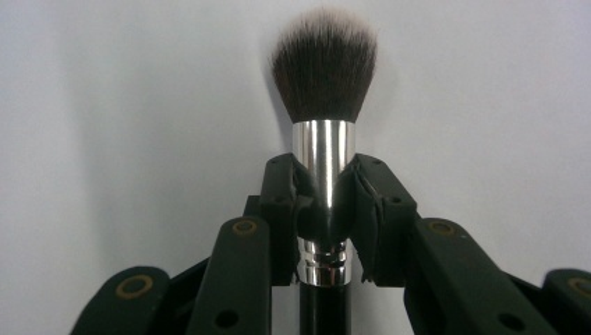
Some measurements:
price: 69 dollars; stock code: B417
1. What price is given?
The price is 69 dollars.
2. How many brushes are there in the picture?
There is one brush.
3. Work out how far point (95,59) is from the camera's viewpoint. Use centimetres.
11.5
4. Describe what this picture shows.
A black gripper holds an object with dark, light-tipped bristles and a shiny silver collar against a plain pale background.
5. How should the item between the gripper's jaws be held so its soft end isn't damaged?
Grip the handle or metal part gently.
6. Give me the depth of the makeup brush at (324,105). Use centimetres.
8.8
